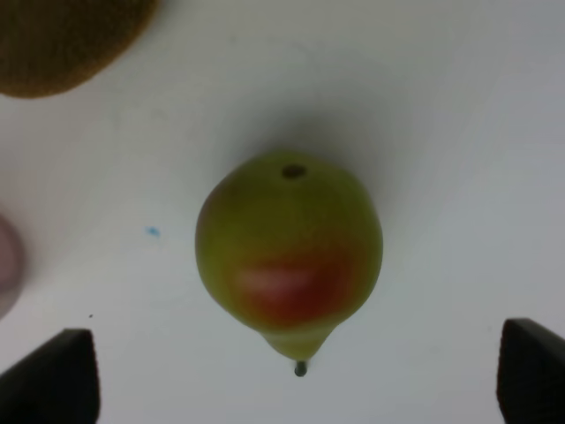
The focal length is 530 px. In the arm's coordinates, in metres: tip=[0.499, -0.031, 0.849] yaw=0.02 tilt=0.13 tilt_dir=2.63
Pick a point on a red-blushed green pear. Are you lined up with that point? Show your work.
Red-blushed green pear: pixel (289, 252)
Where the gripper would land: (313, 260)
Gap right in the image: about -0.008 m
Gap up in the image: about 0.002 m
Image right, in the arm's axes = (cos(yaw), sin(yaw)) = (cos(0.02), sin(0.02)) = (1.000, 0.020)
Image up, in the arm's axes = (-sin(yaw), cos(yaw)) = (-0.020, 1.000)
Move = gap right * image right + gap up * image up = -0.008 * (1.000, 0.020) + 0.002 * (-0.020, 1.000) = (-0.008, 0.002) m
Target = tip + move = (0.499, -0.031) + (-0.008, 0.002) = (0.491, -0.029) m
Distance to move = sqrt((-0.008)^2 + 0.002^2) = 0.008 m
Lined up (within 0.02 m)? 0.008 < 0.02, so yes
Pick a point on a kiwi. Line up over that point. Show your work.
Kiwi: pixel (62, 40)
Where the gripper would land: (313, 260)
Gap right in the image: about -0.083 m
Gap up in the image: about 0.065 m
Image right, in the arm's axes = (cos(yaw), sin(yaw)) = (cos(0.02), sin(0.02)) = (1.000, 0.020)
Image up, in the arm's axes = (-sin(yaw), cos(yaw)) = (-0.020, 1.000)
Move = gap right * image right + gap up * image up = -0.083 * (1.000, 0.020) + 0.065 * (-0.020, 1.000) = (-0.084, 0.063) m
Target = tip + move = (0.499, -0.031) + (-0.084, 0.063) = (0.415, 0.032) m
Distance to move = sqrt((-0.084)^2 + 0.063^2) = 0.105 m
Already lined up (within 0.02 m)? 0.105 >= 0.02, so no
